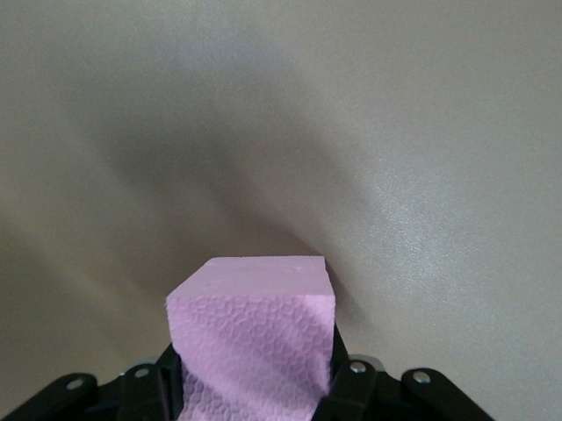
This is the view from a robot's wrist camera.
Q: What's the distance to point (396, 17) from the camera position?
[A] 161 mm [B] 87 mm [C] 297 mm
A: A
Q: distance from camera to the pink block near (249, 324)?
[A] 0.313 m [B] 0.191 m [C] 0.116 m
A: C
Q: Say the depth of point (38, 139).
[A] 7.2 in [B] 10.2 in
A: A
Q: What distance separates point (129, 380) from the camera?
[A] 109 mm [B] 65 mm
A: A
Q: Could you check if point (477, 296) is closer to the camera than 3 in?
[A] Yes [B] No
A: B
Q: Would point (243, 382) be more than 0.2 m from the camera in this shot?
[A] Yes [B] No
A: B
